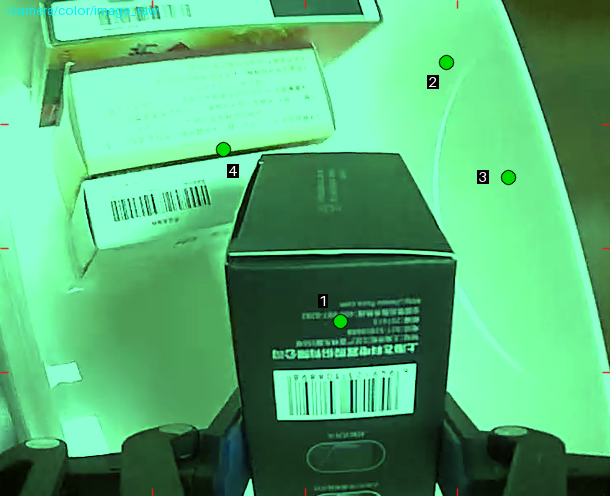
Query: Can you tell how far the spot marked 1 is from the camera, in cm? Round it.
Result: Approx. 10 centimetres.
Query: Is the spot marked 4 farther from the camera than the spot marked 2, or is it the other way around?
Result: The spot marked 2.
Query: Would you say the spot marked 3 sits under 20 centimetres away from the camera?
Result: No.
